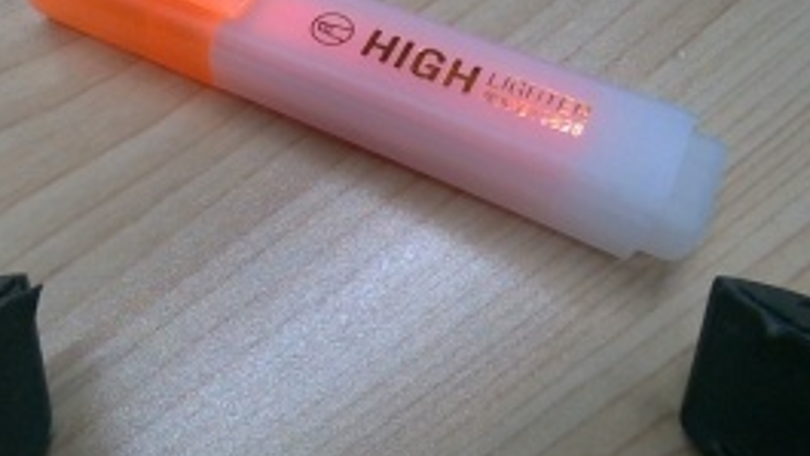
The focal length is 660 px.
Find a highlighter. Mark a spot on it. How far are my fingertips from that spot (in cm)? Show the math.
Where the fingertips would meet: at (384, 350), depth ≈ 11.2 cm
Highlighter: at (563, 148), depth ≈ 9.7 cm
Ahead = object depth − fingertip depth = 9.7 − 11.2 = -1.5 cm
Right of the fingertips ≈ 2.5 cm
Down from the fingertips ≈ -3.1 cm
Total distance = √(ahead² + right² + down²) = √((-1.5)² + 2.5² + (-3.1)²) = 4.3 cm
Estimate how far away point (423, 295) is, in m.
0.104
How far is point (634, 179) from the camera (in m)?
0.095
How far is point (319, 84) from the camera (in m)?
0.105
